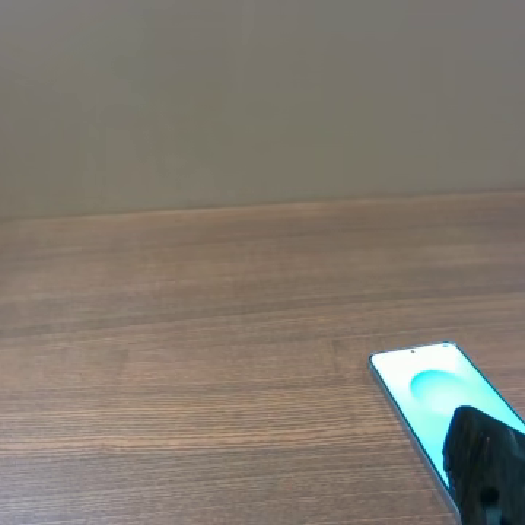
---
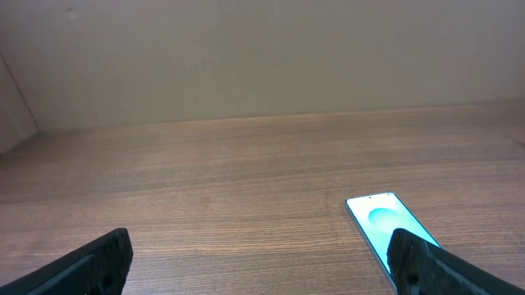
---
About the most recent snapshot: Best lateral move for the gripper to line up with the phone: right.
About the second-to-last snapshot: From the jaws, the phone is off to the right as seen in the photo.
